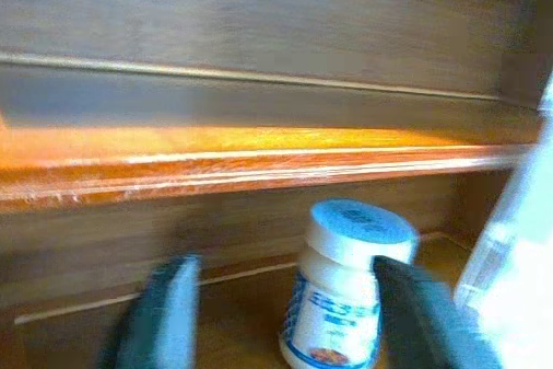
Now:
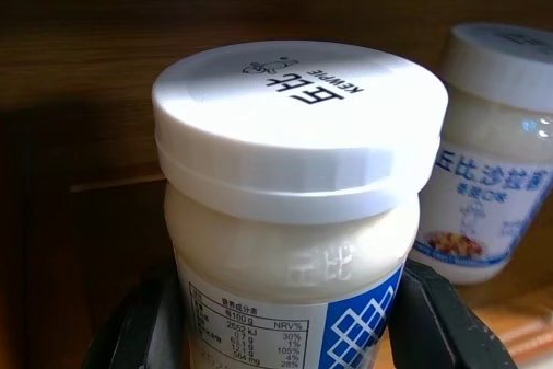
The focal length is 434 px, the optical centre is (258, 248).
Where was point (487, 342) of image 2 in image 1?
on the gripper
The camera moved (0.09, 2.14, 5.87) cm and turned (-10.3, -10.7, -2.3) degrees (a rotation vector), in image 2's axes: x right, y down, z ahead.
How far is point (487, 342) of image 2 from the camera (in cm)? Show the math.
In image 1: it moves with the camera, so can't triangulate
Estimated depth ≈ 7.4 cm
